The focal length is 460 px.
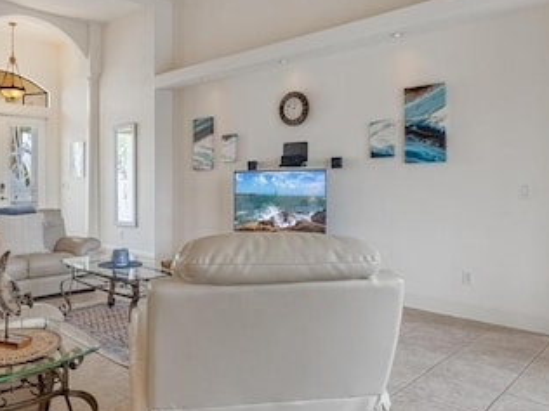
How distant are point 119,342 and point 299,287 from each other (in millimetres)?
2367

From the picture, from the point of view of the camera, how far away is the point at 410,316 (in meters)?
4.51

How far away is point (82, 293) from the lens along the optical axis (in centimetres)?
457

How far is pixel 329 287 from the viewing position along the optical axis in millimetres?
1506

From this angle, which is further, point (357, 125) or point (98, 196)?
point (98, 196)

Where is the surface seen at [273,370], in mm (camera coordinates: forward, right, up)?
(1522, -19, -519)

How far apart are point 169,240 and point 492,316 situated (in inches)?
156

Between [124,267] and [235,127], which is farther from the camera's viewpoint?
[235,127]

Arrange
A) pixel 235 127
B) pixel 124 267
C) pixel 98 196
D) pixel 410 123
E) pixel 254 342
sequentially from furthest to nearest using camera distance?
pixel 98 196 → pixel 235 127 → pixel 410 123 → pixel 124 267 → pixel 254 342

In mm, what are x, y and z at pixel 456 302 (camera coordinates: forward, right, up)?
(4584, 1548, -850)

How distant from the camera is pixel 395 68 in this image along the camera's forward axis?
4747 millimetres

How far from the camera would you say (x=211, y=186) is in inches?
245

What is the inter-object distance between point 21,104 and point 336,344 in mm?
7969

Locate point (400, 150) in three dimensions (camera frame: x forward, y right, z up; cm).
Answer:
(479, 116, 56)

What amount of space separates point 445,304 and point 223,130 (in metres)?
3.21

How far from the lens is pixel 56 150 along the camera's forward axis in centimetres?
800

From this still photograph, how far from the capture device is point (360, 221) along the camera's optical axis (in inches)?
199

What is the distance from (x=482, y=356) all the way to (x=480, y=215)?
51.5 inches

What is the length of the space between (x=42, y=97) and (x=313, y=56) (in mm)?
5427

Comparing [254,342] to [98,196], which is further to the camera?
[98,196]

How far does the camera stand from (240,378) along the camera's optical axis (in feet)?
4.91

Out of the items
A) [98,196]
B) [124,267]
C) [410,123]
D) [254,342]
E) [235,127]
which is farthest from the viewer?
[98,196]

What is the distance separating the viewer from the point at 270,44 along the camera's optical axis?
5.43 meters
